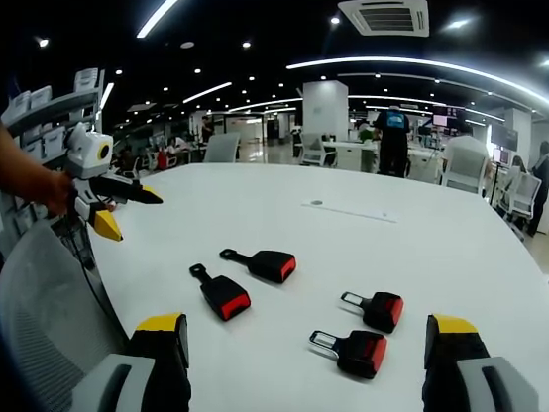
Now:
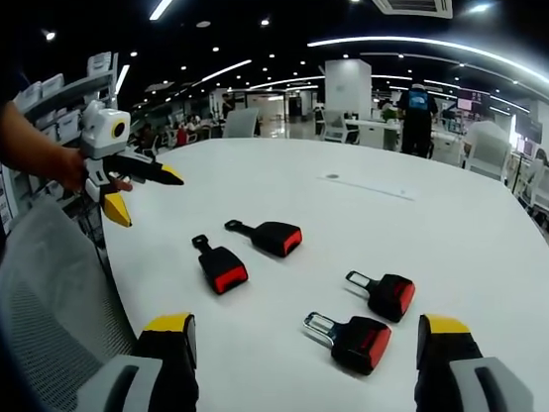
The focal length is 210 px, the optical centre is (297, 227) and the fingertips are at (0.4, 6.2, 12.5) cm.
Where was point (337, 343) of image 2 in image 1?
[342, 354]
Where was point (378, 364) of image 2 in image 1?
[378, 370]
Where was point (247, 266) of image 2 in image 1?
[249, 294]
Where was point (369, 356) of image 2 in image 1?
[371, 362]
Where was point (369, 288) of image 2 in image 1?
[362, 306]
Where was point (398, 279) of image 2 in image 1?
[388, 296]
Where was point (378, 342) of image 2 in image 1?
[377, 350]
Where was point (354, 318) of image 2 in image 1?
[353, 332]
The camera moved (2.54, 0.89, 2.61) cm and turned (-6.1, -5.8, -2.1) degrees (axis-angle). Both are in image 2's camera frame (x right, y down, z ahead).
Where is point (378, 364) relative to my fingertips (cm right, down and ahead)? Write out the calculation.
Match in image 1: (378, 370)
Lens distortion: too large to triangulate
Estimated depth ≈ 16.8 cm
Right of the camera ≈ 8.2 cm
Down from the camera ≈ 14.0 cm
From the fingertips = (right, down, depth) - fingertips = (8.2, 14.0, 16.8) - (0.4, 6.2, 12.5) = (7.8, 7.8, 4.3) cm
Between the fingers? no
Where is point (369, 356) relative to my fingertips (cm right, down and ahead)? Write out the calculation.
Match in image 1: (371, 362)
Lens distortion: too large to triangulate
Estimated depth ≈ 15.2 cm
Right of the camera ≈ 6.3 cm
Down from the camera ≈ 11.4 cm
From the fingertips = (right, down, depth) - fingertips = (6.3, 11.4, 15.2) - (0.4, 6.2, 12.5) = (5.9, 5.2, 2.7) cm
Between the fingers? no
